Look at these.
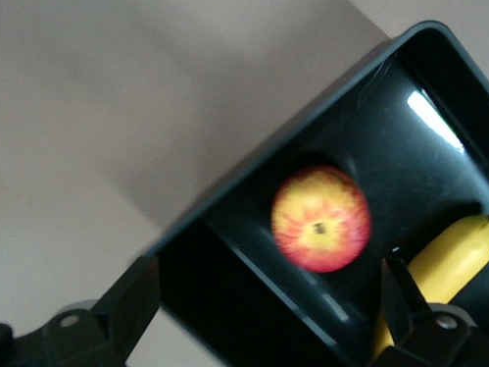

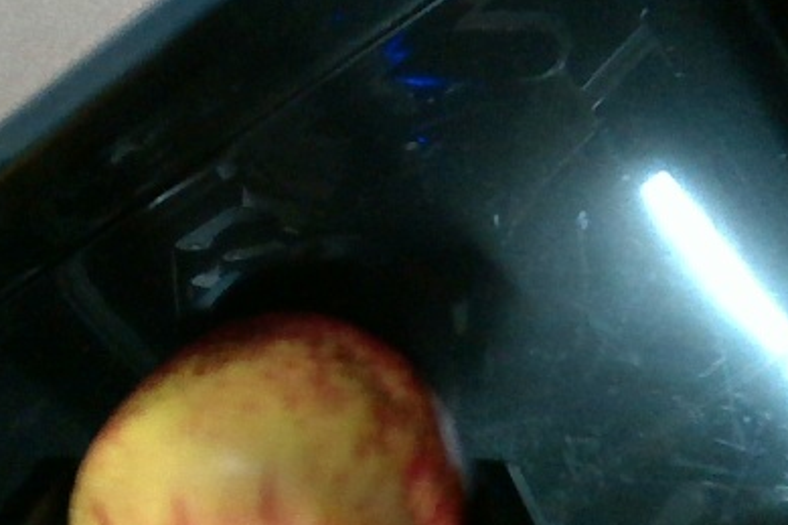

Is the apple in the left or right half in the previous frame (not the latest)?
Right.
